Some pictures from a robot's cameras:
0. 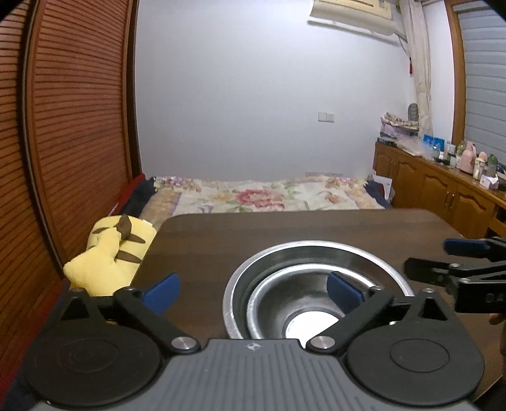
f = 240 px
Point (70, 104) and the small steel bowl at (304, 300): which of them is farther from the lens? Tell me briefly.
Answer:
Point (70, 104) is farther.
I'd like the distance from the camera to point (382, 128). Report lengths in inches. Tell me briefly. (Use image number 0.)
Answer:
Looks like 79.4 inches.
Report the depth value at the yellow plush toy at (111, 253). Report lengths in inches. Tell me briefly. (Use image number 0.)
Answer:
That's 17.3 inches.
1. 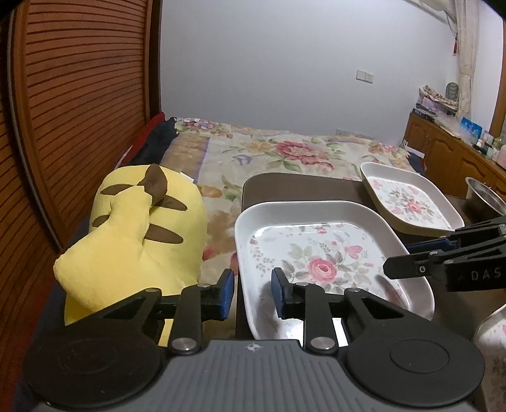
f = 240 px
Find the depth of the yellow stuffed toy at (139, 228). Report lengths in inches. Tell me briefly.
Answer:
Roughly 10.8 inches from the viewpoint.
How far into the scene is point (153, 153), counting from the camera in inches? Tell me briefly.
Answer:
Estimated at 30.7 inches.
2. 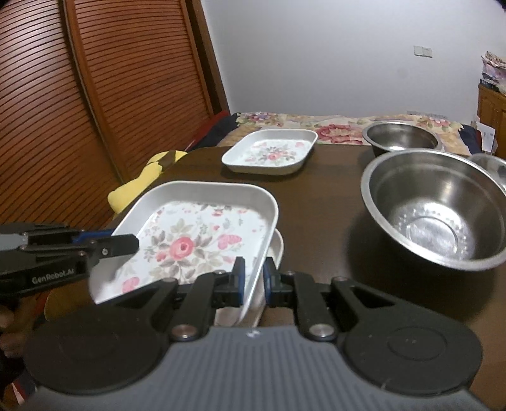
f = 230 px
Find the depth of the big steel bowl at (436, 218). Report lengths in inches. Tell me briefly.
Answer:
Depth: 7.9 inches.
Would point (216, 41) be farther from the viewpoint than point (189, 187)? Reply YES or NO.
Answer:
YES
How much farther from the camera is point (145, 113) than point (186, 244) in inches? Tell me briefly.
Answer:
My estimate is 27.3 inches.
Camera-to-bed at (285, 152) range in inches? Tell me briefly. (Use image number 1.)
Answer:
About 39.7 inches from the camera.
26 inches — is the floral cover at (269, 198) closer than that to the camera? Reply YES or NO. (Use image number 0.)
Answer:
NO
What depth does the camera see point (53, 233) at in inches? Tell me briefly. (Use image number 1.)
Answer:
Somewhere near 15.9 inches.
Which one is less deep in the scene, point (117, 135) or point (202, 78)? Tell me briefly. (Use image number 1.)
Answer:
Pretty sure it's point (117, 135).
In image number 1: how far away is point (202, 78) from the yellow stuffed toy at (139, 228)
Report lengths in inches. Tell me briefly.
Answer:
The distance is about 71.1 inches.
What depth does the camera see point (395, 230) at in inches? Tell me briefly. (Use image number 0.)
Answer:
Maybe 17.0 inches.
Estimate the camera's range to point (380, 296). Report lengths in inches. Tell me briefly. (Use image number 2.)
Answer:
It's 2.8 inches away.
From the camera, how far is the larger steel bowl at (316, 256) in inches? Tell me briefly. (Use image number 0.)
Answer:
Maybe 9.8 inches.
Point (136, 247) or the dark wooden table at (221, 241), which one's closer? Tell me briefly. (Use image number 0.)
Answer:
Looks like the dark wooden table at (221, 241).
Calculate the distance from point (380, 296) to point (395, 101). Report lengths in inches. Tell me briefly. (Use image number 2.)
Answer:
I get 83.6 inches.
